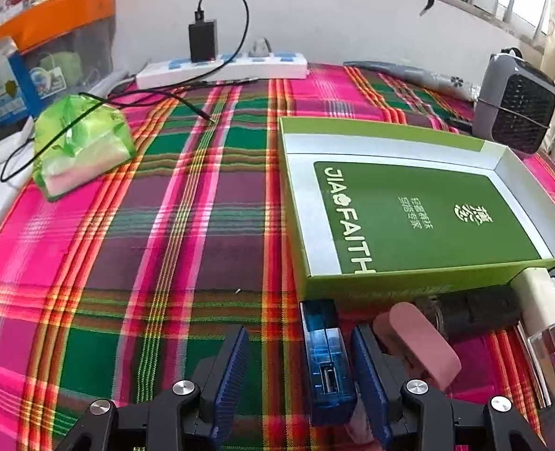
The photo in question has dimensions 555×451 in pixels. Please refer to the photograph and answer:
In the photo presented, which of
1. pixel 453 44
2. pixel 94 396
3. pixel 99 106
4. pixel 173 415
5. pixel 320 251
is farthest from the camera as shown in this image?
pixel 453 44

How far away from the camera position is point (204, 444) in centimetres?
5.8

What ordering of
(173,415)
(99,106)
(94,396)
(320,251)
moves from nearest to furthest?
(173,415) → (94,396) → (320,251) → (99,106)

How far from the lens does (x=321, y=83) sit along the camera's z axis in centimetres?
38.1

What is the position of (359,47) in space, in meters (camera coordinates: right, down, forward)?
(0.173, -0.407, 0.545)

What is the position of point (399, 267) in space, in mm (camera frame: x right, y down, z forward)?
(71, 24, 159)

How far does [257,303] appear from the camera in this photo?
0.474 feet

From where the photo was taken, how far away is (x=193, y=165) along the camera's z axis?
0.224 meters

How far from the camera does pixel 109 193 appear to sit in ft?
0.673

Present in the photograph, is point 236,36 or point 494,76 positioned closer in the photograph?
point 494,76

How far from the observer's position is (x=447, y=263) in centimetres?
16.2

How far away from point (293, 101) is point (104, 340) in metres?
0.293

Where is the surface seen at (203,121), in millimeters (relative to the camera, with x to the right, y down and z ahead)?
(-78, -110, 284)

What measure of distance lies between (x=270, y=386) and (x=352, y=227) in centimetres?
10.9

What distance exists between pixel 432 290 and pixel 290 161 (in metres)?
0.147

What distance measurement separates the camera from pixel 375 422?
67 millimetres

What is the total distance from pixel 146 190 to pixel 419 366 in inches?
8.35

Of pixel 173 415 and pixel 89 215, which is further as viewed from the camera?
pixel 89 215

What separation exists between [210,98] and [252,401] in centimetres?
32.7

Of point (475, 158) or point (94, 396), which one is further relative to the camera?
point (475, 158)

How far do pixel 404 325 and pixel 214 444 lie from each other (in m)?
0.092

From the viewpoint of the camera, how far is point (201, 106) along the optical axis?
31.3cm

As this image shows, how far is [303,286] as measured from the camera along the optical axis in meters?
0.122
